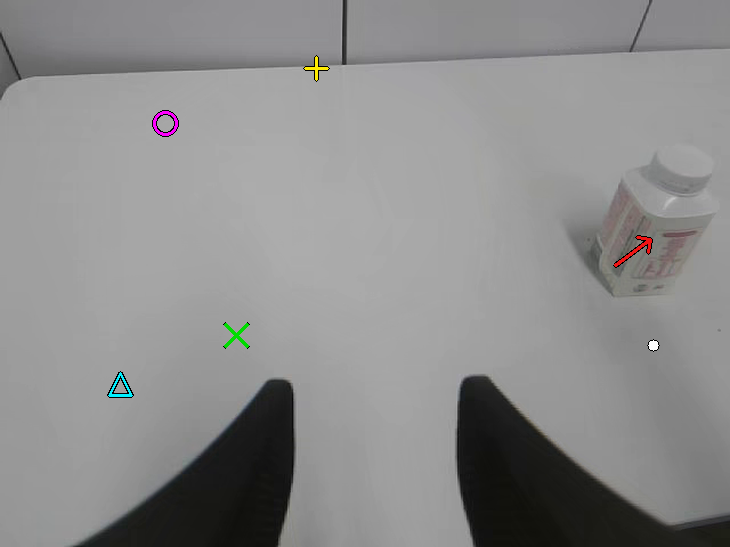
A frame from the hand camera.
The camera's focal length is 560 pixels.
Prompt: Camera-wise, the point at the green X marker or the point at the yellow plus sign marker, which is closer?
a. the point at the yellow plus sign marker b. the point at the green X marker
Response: b

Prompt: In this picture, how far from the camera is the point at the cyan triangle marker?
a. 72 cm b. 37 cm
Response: b

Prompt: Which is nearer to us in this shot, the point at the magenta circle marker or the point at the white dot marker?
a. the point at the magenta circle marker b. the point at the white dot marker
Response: b

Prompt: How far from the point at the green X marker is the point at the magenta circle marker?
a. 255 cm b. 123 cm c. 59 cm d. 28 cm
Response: d

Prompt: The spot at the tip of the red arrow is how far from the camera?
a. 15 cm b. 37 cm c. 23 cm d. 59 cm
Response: b

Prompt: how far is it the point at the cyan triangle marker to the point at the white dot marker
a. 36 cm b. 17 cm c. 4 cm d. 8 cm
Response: a

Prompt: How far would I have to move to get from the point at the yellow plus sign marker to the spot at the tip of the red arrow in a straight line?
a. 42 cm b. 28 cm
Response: a

